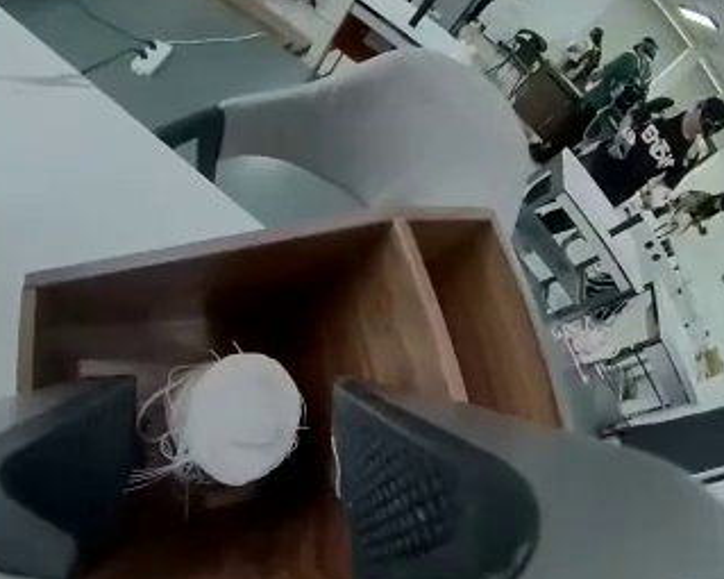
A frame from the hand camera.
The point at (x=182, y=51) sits 109.4 cm from the camera.
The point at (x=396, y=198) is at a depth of 56.5 cm.
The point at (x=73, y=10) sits 81.8 cm from the camera.
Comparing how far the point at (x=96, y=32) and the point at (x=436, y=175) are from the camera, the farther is the point at (x=96, y=32).
